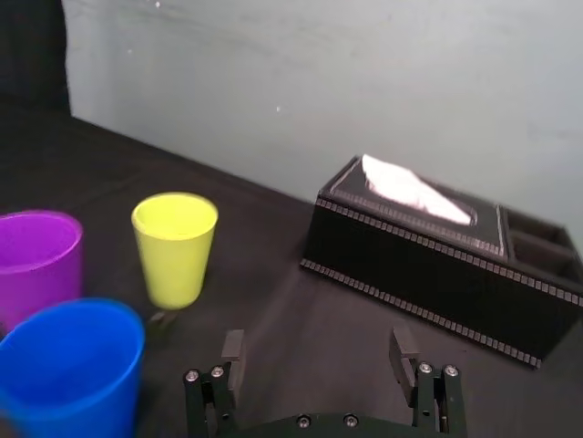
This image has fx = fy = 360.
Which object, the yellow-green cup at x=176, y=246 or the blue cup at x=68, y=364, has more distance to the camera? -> yellow-green cup
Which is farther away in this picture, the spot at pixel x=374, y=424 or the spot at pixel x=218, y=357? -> spot at pixel x=218, y=357
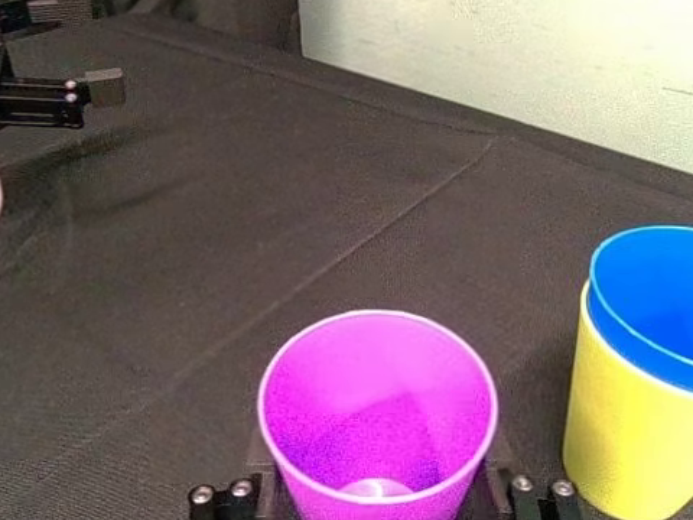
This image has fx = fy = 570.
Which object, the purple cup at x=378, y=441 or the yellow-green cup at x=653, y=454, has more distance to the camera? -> purple cup
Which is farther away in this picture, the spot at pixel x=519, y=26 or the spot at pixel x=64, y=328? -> spot at pixel x=519, y=26
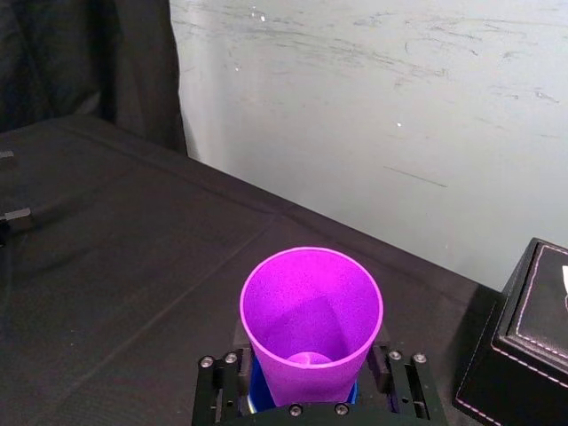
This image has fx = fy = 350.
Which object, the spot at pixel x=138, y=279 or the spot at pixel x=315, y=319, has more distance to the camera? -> spot at pixel x=138, y=279
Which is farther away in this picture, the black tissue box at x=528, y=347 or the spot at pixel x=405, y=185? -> spot at pixel x=405, y=185
